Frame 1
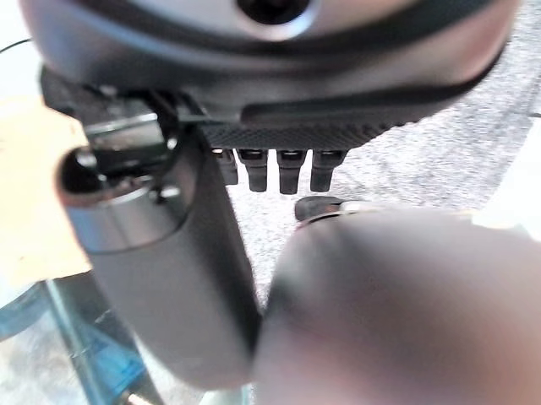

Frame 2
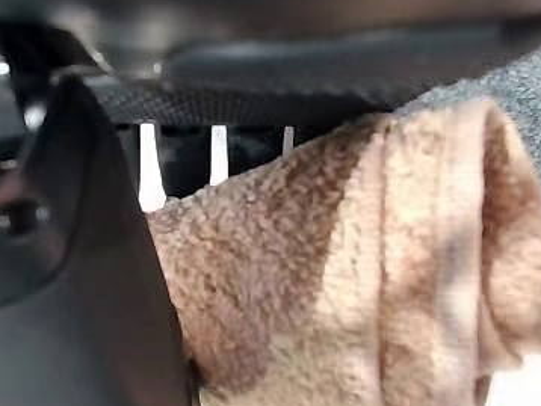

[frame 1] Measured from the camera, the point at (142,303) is 0.070 metres away.
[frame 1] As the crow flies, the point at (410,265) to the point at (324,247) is 0.035 metres.
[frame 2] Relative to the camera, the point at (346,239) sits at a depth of 0.100 metres.
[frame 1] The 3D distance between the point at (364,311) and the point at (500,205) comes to 0.635 metres.
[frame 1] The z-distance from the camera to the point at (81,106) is 0.054 metres.
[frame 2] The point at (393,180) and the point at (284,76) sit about 0.046 metres from each other.
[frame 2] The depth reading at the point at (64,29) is 0.055 metres.
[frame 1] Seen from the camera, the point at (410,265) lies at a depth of 0.102 metres.
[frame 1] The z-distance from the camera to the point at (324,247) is 0.118 metres.
